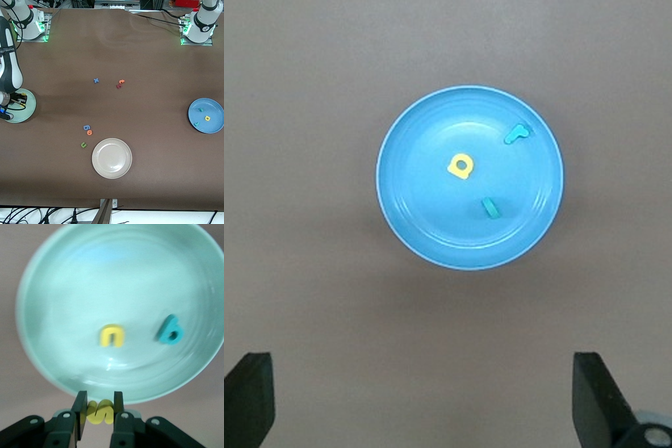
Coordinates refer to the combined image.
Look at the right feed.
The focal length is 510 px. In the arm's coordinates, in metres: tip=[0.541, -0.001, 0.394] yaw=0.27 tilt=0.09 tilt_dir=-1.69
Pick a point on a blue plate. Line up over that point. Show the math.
Blue plate: at (415, 206)
Where the gripper would land: (459, 166)
Gap right in the image ≈ -0.049 m
Gap up in the image ≈ -0.041 m
Image right, in the arm's axes = (cos(yaw), sin(yaw)) = (cos(0.27), sin(0.27)) = (0.964, 0.267)
Image up, in the arm's axes = (-sin(yaw), cos(yaw)) = (-0.267, 0.964)
Move = gap right · image right + gap up · image up = -0.049 · (0.964, 0.267) + (-0.041) · (-0.267, 0.964) = (-0.036, -0.053) m
Target = tip + move = (0.541, -0.001) + (-0.036, -0.053) = (0.505, -0.054) m
Distance to move = √((-0.036)² + (-0.053)²) = 0.064 m
Lined up already (within 0.02 m)? 0.064 ≥ 0.02, so no
